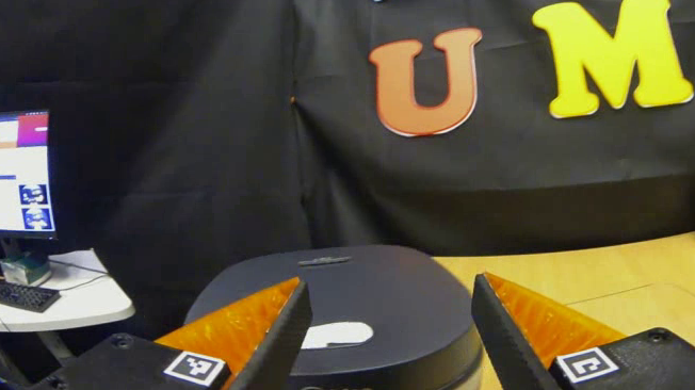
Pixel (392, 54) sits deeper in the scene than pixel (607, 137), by 281mm.
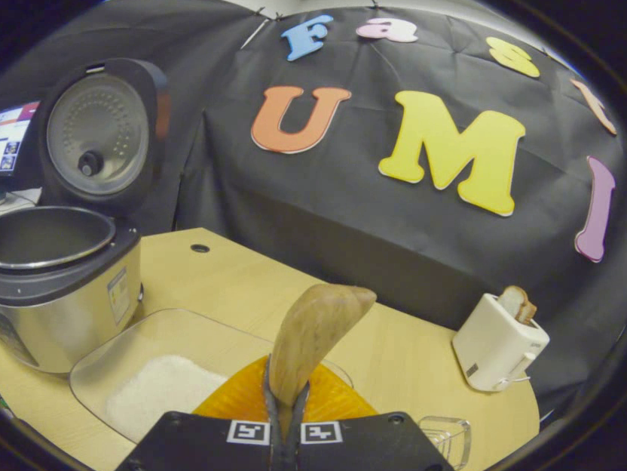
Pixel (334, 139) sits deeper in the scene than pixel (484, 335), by 300mm.
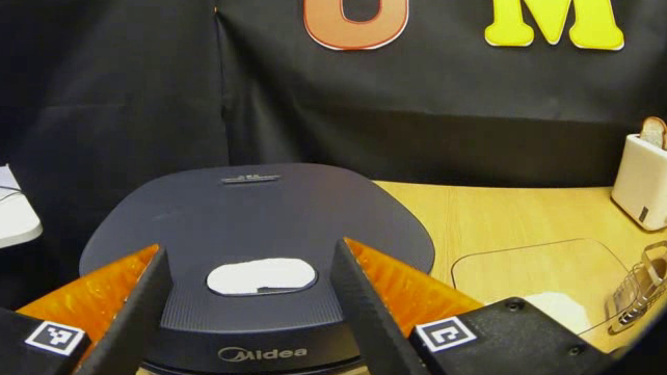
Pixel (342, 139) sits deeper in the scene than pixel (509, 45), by 238mm.
